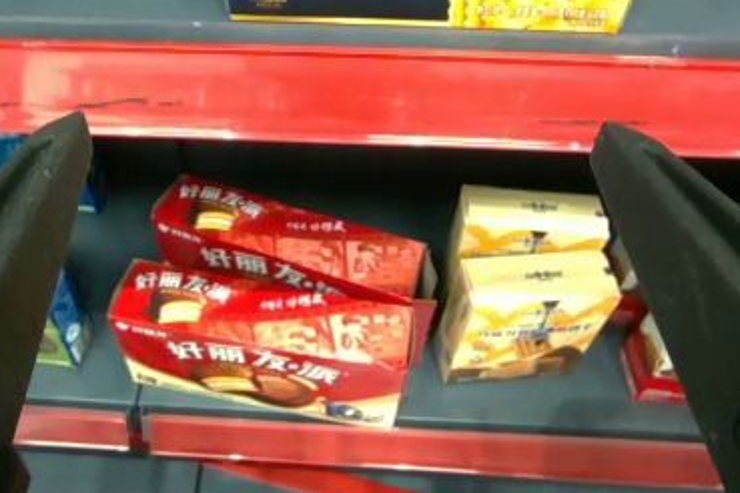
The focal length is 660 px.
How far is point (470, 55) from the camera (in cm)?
26.3
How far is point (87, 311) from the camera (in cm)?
63.5
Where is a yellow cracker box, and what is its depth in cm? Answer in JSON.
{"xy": [532, 301], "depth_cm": 50.4}
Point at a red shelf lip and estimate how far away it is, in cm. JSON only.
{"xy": [233, 91], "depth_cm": 27.6}
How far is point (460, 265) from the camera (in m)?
0.53
